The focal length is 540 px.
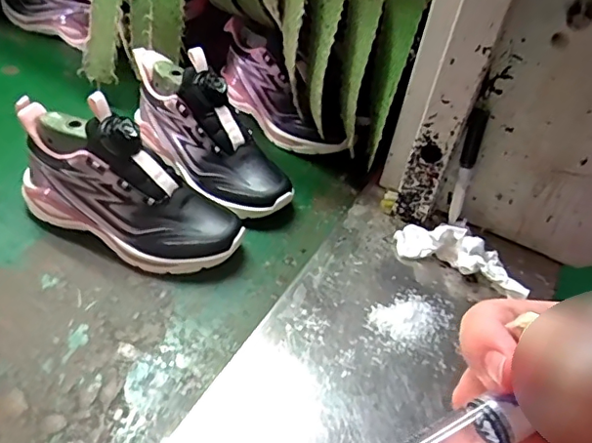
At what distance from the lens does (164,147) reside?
64.2cm

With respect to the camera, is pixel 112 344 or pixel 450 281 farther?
pixel 450 281

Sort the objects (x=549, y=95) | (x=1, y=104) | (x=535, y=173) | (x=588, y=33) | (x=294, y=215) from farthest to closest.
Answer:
1. (x=1, y=104)
2. (x=294, y=215)
3. (x=535, y=173)
4. (x=549, y=95)
5. (x=588, y=33)

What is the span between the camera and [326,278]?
0.541 metres

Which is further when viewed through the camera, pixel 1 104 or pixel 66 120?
pixel 1 104

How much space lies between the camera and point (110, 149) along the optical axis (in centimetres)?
51.6

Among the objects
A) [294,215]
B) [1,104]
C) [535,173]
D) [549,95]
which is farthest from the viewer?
[1,104]

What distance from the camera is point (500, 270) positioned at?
1.785 ft

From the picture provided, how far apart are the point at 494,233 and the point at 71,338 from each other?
1.477 feet

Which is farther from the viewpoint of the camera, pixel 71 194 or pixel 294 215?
pixel 294 215

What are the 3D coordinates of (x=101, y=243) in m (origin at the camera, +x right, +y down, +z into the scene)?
(-0.204, 0.023, 0.570)

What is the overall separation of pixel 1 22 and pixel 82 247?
514 mm

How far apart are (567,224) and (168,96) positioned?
0.455 m

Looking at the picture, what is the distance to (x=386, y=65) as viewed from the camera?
1.865 ft

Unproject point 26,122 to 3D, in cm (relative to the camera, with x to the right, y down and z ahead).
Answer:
(-26.7, -9.8, 54.0)

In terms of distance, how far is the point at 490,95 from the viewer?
1.724ft

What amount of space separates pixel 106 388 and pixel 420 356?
271mm

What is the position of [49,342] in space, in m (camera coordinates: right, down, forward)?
(-0.217, 0.106, 0.479)

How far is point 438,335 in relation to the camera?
19.75 inches

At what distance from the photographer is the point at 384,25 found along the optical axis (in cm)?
54.3

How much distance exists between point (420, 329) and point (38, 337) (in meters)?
0.344

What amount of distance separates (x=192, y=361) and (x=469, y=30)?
379 millimetres

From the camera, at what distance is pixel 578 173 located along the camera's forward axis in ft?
1.737
